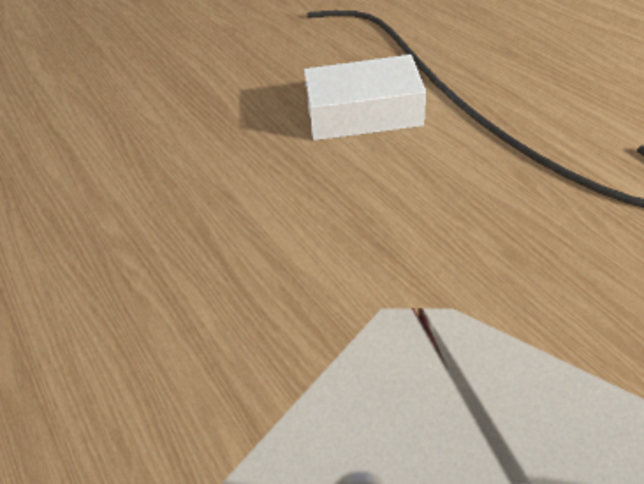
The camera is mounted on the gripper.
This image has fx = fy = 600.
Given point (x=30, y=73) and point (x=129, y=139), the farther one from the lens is point (x=30, y=73).
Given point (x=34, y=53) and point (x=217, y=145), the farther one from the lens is point (x=34, y=53).
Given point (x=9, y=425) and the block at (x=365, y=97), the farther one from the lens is the block at (x=365, y=97).
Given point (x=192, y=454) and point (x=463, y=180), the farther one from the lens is point (x=463, y=180).
